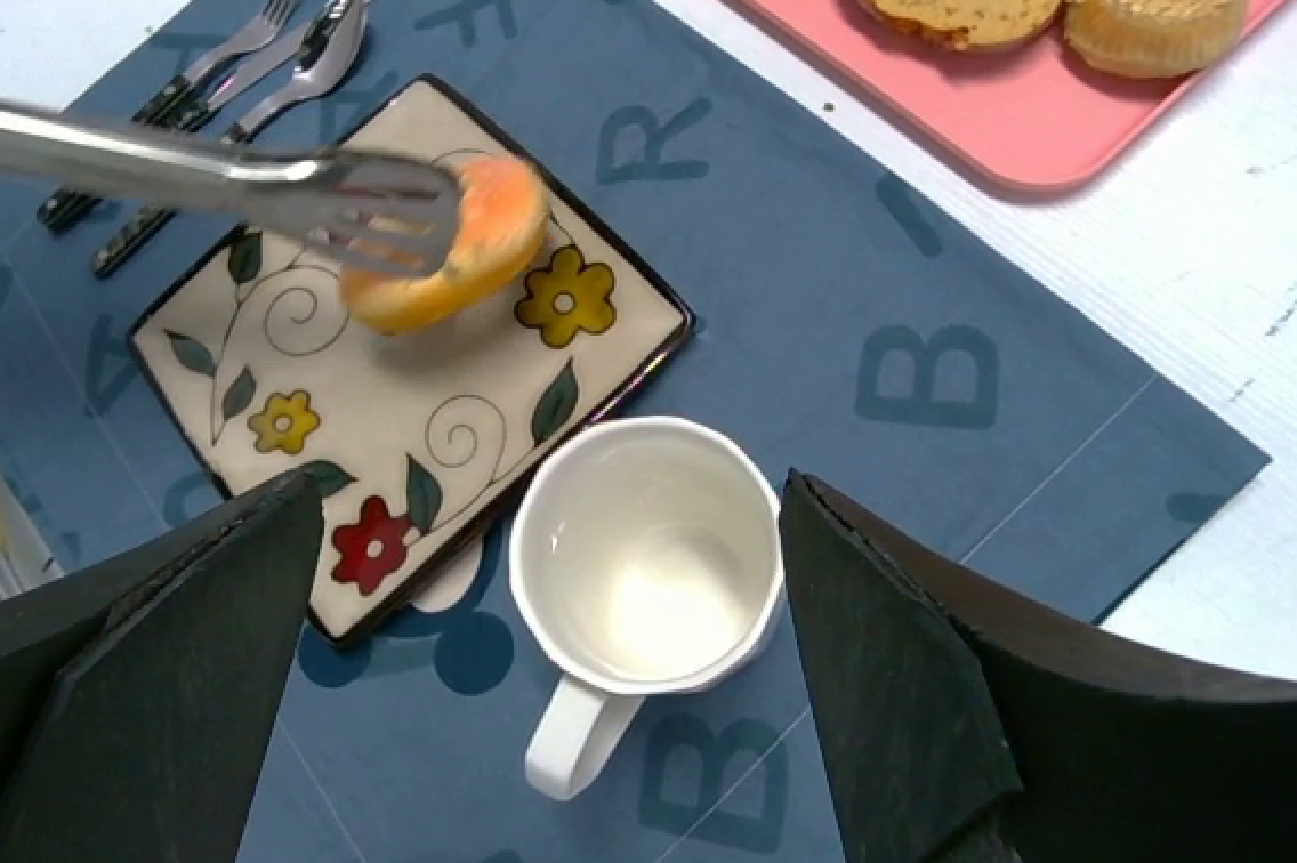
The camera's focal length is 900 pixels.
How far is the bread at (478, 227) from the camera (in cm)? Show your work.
Actual size ~ 9.3 cm
Endpoints: (375, 327), (535, 173)
Apparent size = sqrt((535 - 375)**2 + (327 - 173)**2) = 222 px
Distance = focal length * actual size / apparent size = 900 * 9.3 / 222 = 37.7 cm
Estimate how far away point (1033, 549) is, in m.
0.342
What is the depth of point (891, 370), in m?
0.378
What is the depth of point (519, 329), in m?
0.415
